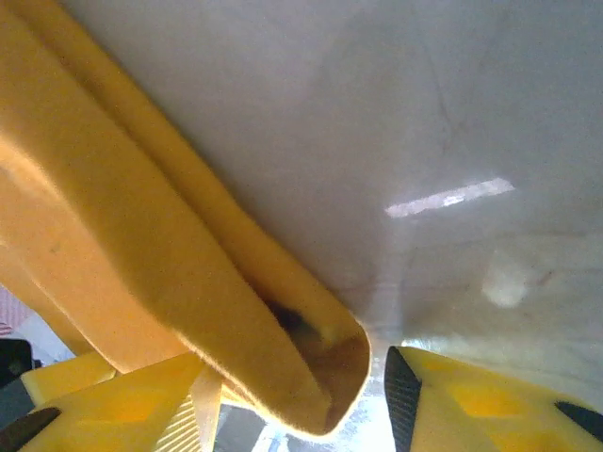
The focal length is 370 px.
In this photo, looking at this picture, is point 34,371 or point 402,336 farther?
point 34,371

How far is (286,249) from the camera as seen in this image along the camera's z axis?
0.083m

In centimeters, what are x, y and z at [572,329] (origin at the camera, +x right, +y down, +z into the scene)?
(4.7, 1.7, 6.2)

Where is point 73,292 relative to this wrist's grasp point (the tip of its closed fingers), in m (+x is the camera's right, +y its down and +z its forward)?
(-0.075, -0.014, 0.027)

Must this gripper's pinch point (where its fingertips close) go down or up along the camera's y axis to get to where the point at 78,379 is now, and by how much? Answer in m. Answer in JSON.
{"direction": "down", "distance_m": 0.042}

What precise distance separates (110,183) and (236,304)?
3.6 centimetres

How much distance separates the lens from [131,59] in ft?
0.214

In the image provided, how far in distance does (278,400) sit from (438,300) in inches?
1.71

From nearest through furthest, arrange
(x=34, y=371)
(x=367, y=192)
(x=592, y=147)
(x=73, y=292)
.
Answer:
(x=592, y=147), (x=367, y=192), (x=73, y=292), (x=34, y=371)

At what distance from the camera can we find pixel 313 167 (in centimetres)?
6.3

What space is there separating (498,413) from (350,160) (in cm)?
5.5

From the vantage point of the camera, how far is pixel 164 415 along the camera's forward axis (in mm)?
61

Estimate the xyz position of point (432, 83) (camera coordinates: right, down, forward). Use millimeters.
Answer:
(17, -18, 46)

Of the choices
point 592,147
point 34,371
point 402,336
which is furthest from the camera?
point 34,371

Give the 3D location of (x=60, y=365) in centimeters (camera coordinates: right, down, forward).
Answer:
(-12.2, 7.2, 18.9)

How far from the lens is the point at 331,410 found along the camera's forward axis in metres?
0.091

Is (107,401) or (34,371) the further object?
(34,371)

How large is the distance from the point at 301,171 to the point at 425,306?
0.125ft

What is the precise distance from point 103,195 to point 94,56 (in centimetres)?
2.6

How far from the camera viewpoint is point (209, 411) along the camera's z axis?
0.278ft

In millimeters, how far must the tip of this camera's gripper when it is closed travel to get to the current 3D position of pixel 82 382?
149

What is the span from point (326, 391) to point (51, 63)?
3.55 inches

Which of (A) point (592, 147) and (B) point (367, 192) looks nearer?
(A) point (592, 147)

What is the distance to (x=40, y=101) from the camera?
2.73 inches

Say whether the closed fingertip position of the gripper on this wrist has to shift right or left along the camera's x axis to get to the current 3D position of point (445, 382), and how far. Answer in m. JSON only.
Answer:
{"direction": "right", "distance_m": 0.027}

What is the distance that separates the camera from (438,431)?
0.060 m

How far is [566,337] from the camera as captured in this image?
64 millimetres
